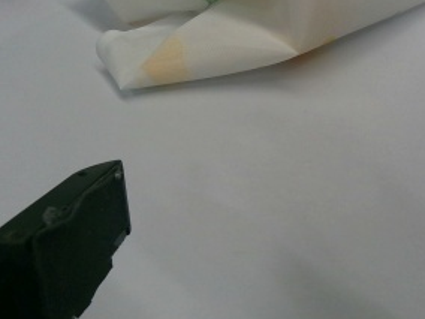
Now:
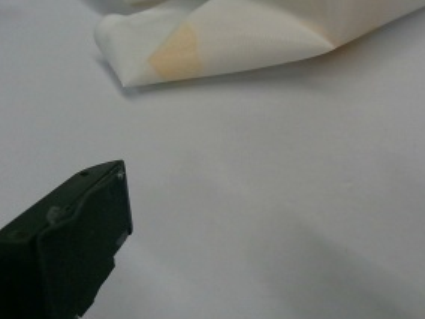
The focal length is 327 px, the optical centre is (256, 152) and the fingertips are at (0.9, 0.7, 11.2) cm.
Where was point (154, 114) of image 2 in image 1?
[147, 113]
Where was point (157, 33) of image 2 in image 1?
[150, 45]
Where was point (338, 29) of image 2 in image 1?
[301, 38]
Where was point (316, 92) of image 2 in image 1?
[288, 94]
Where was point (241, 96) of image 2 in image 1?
[222, 97]
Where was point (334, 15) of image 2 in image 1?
[297, 27]
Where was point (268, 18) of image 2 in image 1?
[243, 31]
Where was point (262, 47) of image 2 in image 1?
[238, 54]
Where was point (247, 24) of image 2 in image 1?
[226, 36]
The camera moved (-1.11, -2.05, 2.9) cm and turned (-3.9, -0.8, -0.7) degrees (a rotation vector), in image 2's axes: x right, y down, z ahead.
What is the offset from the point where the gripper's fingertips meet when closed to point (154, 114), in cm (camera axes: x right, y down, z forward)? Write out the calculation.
In image 1: (147, 113)
Lens distortion: small
Corrected for the turn = (147, 113) rotated by (3.9, 0.8, 0.7) degrees = (152, 89)
Disparity in y = 89 - 114 = -25 px
Pixels from centre = 89 - 152 = -63 px
Depth = (focal length × move down - pixels from centre × move ahead) / disparity = (327 × (-2.05) - (-63) × 2.9) / (-25) = (-670.35 - (-182.7)) / (-25) = -487.65 / (-25) = 19.5 cm
Right of the camera = (x - centre x) × depth / focal length = (154 - 256) × 19.5 / 327 = -6.1 cm
Down from the camera = (y - centre y) × depth / focal length = (114 - 152) × 19.5 / 327 = -2.3 cm
From the fingertips = (right, down, depth) - fingertips = (-6.1, -2.3, 19.5) - (0.9, 0.7, 11.2) = (-7.0, -3.0, 8.3) cm
If I closed now, would that point be between the fingertips? no
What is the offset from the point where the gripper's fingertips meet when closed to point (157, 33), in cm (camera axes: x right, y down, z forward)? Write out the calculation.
In image 1: (150, 45)
Lens distortion: small
Corrected for the turn = (150, 45) rotated by (3.9, 0.8, 0.7) degrees = (154, 19)
Disparity in y = 19 - 33 = -14 px
Pixels from centre = 19 - 152 = -133 px
Depth = (focal length × move down - pixels from centre × move ahead) / disparity = (327 × (-2.05) - (-133) × 2.9) / (-14) = (-670.35 - (-385.7)) / (-14) = -284.65 / (-14) = 20.3 cm
Right of the camera = (x - centre x) × depth / focal length = (157 - 256) × 20.3 / 327 = -6.1 cm
Down from the camera = (y - centre y) × depth / focal length = (33 - 152) × 20.3 / 327 = -7.4 cm
From the fingertips = (right, down, depth) - fingertips = (-6.1, -7.4, 20.3) - (0.9, 0.7, 11.2) = (-7.0, -8.1, 9.1) cm
If I closed now, would that point be between the fingertips? no
